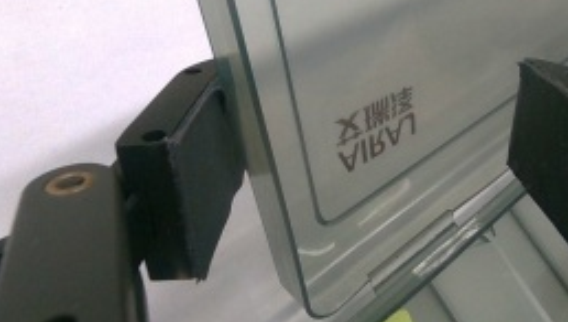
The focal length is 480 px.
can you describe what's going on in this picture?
a black gripper is close to a clear plastic lid that's tilted up, with part of a box visible at the lower right. the lid has some dark printed lettering on it that appears flipped. the background on the left is a plain whitish surface.

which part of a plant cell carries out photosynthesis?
the chloroplast

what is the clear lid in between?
the clear lid is between the two black gripper fingers.

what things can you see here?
black gripper fingers, clear plastic lid, plastic box, white surface

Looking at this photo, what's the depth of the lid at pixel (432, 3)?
11.2 cm

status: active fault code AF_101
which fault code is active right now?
the active fault code is AF_101.

